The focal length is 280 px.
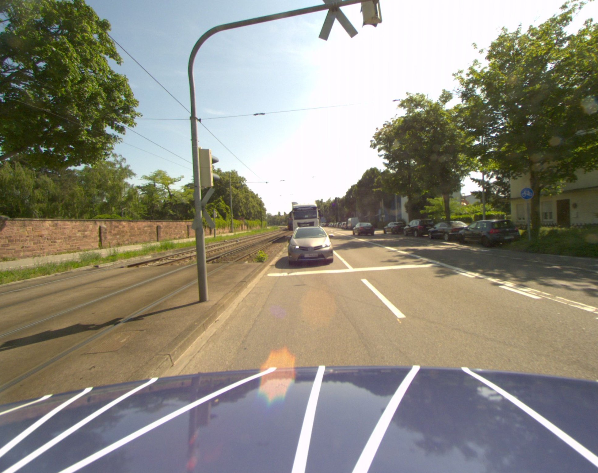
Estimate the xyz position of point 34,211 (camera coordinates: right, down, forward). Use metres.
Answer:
(-41.19, -4.08, 47.75)

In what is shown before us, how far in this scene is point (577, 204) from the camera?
737 inches

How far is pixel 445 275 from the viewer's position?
7693 millimetres

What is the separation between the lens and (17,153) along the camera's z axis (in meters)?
14.3

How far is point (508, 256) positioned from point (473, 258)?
201 centimetres

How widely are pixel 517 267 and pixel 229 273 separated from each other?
9.45 meters

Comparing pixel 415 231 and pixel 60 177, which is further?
pixel 60 177

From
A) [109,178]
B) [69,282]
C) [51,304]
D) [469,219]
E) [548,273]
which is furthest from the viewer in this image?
[109,178]

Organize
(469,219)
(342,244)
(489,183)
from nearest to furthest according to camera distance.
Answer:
(342,244) → (469,219) → (489,183)

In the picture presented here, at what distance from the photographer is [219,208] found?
51.3 m

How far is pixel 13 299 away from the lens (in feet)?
24.8

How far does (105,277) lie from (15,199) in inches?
2001

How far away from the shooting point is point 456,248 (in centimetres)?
1485

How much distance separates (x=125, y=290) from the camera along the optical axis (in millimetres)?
7743

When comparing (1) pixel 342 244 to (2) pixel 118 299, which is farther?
(1) pixel 342 244

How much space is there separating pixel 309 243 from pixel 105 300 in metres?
6.17

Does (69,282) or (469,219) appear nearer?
(69,282)

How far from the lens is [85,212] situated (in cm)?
4836

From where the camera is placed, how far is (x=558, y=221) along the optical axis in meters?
20.6

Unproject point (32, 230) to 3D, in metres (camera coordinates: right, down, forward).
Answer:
(-13.67, -0.33, 15.82)

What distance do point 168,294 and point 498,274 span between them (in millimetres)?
8694

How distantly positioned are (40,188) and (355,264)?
2300 inches

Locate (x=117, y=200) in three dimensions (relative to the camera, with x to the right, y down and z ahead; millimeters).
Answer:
(-27097, -5585, 44880)
